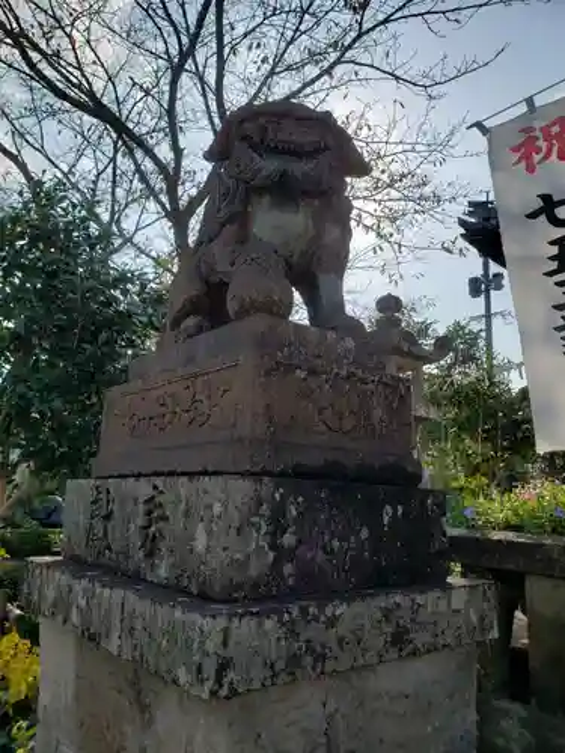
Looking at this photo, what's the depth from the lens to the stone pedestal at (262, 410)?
That's 2.735 metres.

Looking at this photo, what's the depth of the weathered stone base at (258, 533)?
That's 2.568 metres.

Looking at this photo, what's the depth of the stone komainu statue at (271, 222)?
That's 3.261 metres.

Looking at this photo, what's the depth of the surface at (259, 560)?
That's 2.568 metres.

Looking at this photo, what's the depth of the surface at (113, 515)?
That's 3.180 metres.

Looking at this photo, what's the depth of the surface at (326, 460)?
That's 2.851 metres.

